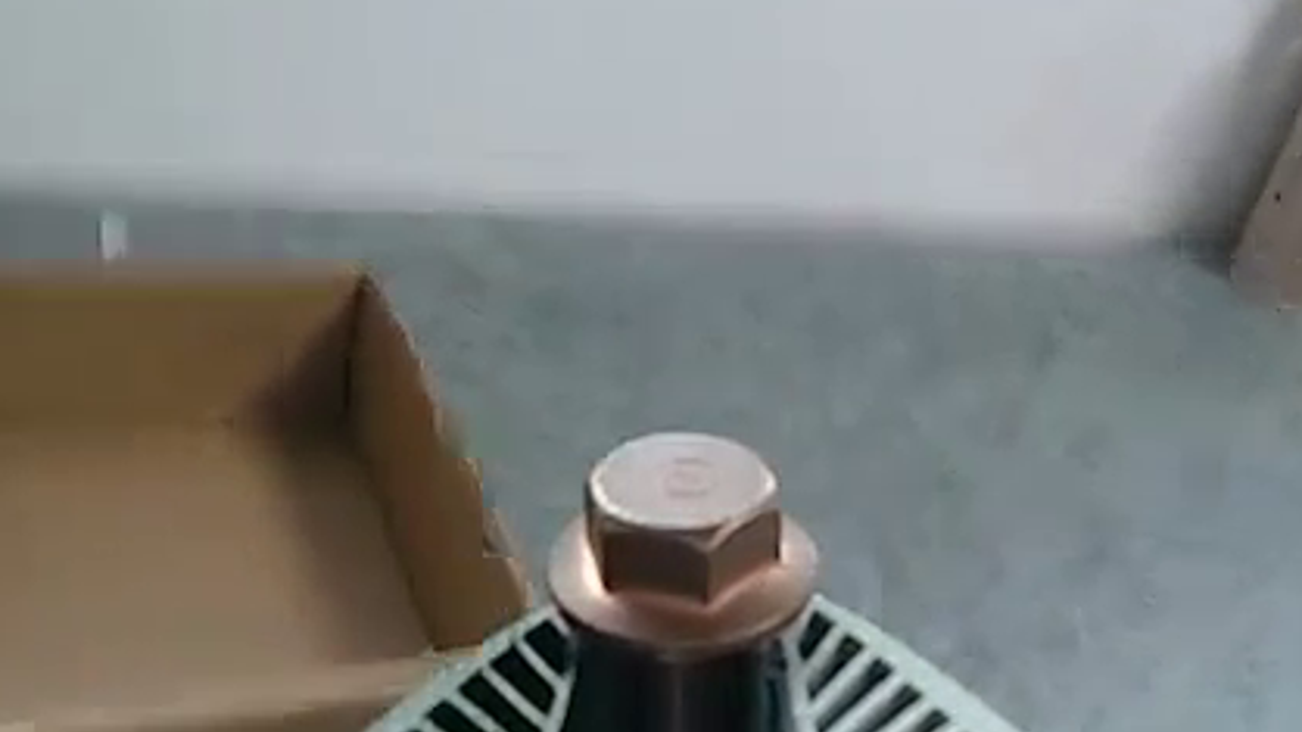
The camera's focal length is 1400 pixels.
depth to the cardboard box near (x=98, y=540): 33.8cm
the bolt near (x=680, y=503) width (real): 1.5cm
the cardboard box near (x=98, y=540) / the bolt near (x=680, y=503) distance: 27.1cm
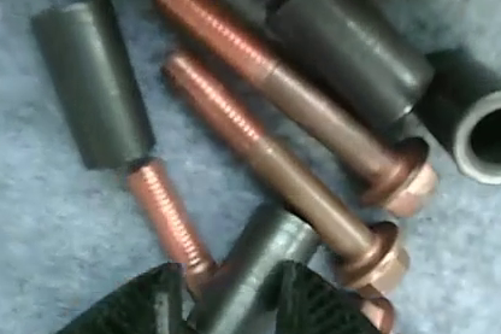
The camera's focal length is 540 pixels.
depth to the dark cylindrical metal sleeve near (x=78, y=36): 10.6cm
the dark cylindrical metal sleeve near (x=78, y=36) width (real): 1.6cm
the dark cylindrical metal sleeve near (x=78, y=36) / the copper-coloured metal bolt near (x=400, y=175) distance: 7.2cm
